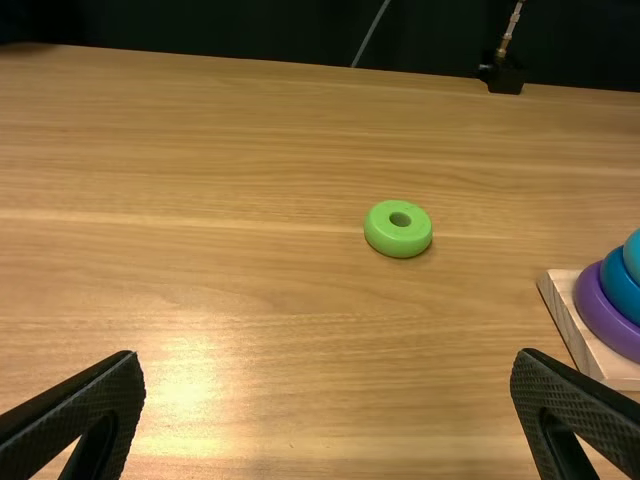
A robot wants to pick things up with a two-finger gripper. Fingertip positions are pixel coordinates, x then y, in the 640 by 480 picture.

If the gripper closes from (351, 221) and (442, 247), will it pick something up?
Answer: Yes

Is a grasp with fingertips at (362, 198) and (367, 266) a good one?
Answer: No

